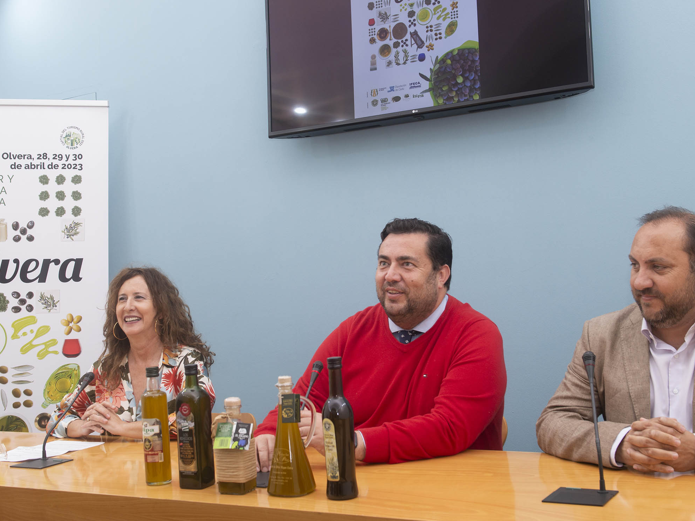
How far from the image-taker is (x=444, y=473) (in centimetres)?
161

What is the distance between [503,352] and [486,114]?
1.27 meters

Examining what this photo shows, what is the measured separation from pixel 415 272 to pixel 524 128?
3.63 feet

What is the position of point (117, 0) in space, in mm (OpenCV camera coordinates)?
(-1326, -1497, 3945)

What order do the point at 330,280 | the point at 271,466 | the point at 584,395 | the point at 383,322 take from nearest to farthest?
the point at 271,466, the point at 584,395, the point at 383,322, the point at 330,280

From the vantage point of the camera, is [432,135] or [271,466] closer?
[271,466]

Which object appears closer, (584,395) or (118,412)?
(584,395)

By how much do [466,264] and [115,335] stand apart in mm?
1488

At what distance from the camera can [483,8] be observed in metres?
2.90

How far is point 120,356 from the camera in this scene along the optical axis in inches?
105

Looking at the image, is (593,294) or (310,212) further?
(310,212)

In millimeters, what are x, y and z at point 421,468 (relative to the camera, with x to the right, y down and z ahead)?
(178, 500, 1674)

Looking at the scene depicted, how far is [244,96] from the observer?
3.55 meters

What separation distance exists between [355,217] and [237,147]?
0.77m

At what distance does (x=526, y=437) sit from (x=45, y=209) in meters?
2.64

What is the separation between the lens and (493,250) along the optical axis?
297 cm

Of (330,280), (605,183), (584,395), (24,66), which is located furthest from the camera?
(24,66)

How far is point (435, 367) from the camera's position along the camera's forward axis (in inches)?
82.0

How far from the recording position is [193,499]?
145 cm

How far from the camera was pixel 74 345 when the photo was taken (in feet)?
11.7

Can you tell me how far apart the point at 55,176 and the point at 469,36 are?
7.33ft

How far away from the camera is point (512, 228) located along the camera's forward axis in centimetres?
294

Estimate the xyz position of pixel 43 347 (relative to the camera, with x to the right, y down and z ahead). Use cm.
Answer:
(-156, 45, 355)
